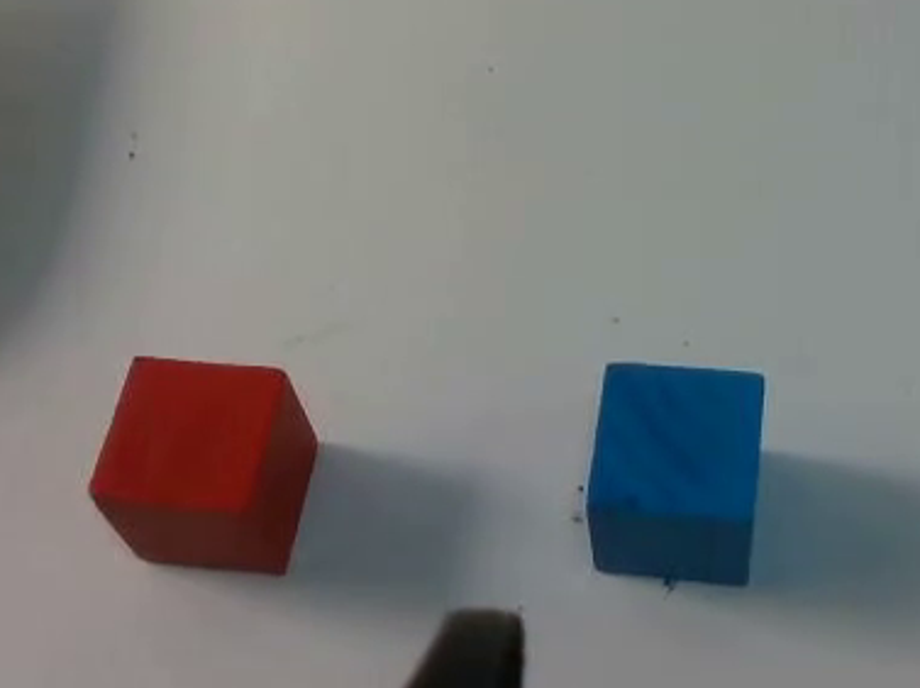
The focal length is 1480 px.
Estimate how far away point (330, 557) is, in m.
0.48
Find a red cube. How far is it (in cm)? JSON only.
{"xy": [201, 479], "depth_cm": 44.3}
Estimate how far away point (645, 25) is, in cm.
59.8
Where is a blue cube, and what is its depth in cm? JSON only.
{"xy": [677, 435], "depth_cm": 43.9}
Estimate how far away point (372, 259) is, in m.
0.55
